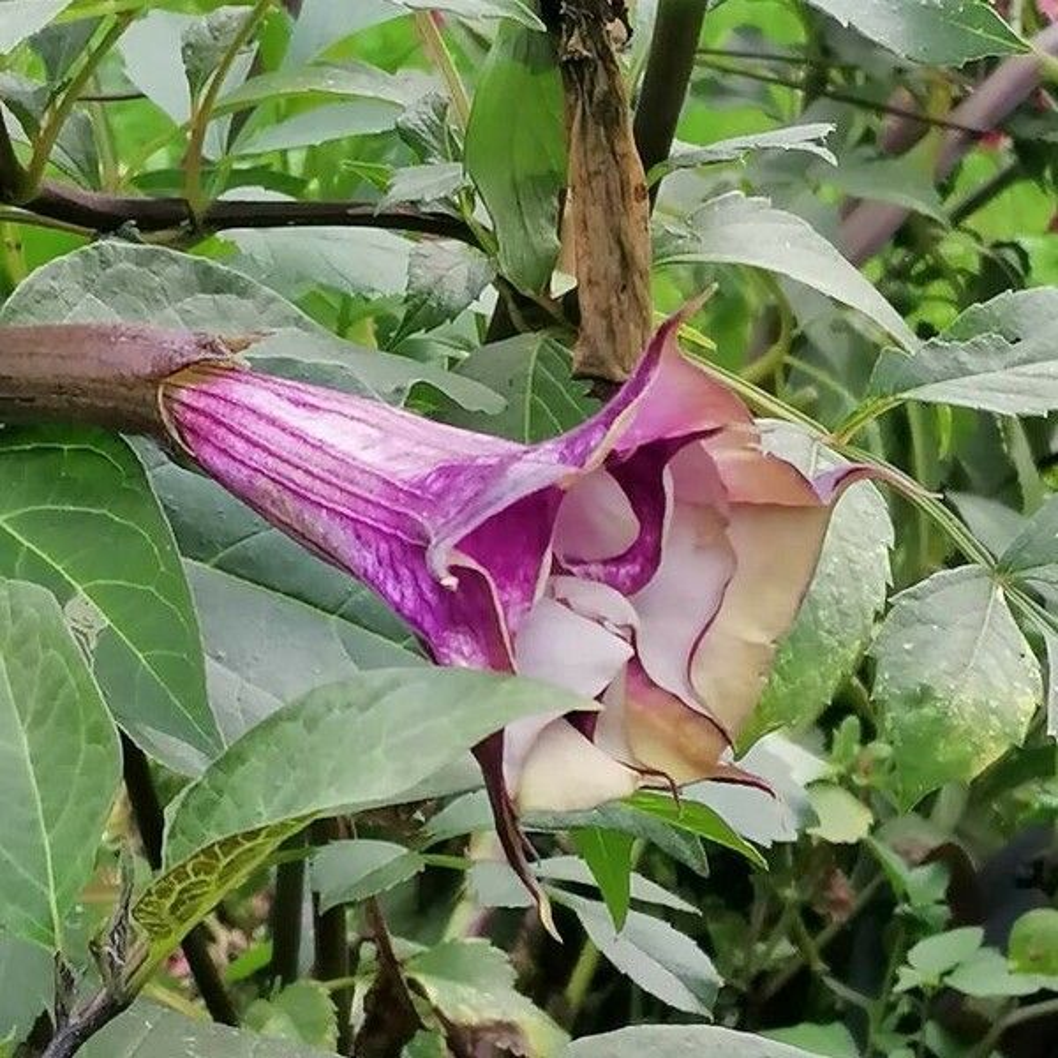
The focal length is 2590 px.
The small green leaflet at (951,681) is roughly 0.045 m across.
The real width of the datura metel flower at (547,556) is roughly 0.117 m.
Ranking the datura metel flower at (547,556) and the small green leaflet at (951,681) by depth, the farther comes out as the small green leaflet.
The green leaf at (342,734) lies at roughly 0.496 m from the camera.
